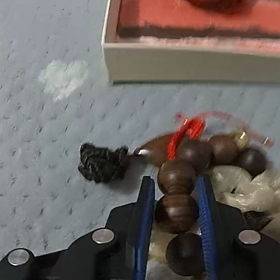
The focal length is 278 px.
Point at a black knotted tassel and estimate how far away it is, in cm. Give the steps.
Position in the image: (101, 160)
Edge pixels: (104, 183), (108, 147)
Size in pixels = √((108 − 104)² + (183 − 147)²) = 36 px
Physical size ≈ 1.9 cm
Depth = focal length × physical size ÷ size in pixels = 278 × 1.9 ÷ 36 = 14.7 cm
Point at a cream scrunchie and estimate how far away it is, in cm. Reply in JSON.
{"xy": [260, 194], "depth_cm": 12.5}
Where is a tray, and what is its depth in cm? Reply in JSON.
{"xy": [220, 65], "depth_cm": 18.4}
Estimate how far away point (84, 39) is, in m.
0.220
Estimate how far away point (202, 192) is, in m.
0.106
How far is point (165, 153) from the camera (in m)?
0.158
